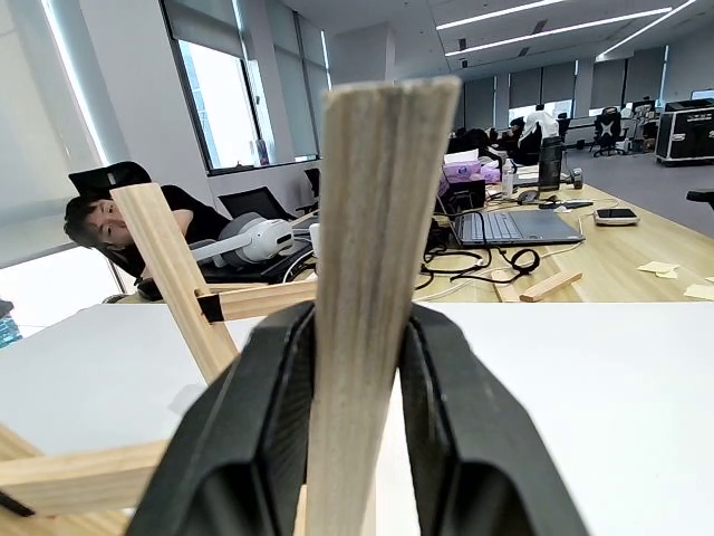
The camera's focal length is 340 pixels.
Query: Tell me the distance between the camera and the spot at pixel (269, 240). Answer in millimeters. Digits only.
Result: 758
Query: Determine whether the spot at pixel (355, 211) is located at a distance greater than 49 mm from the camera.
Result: yep
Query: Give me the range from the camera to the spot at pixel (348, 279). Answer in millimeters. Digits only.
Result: 79
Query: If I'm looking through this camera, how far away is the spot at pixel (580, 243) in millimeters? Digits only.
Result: 685
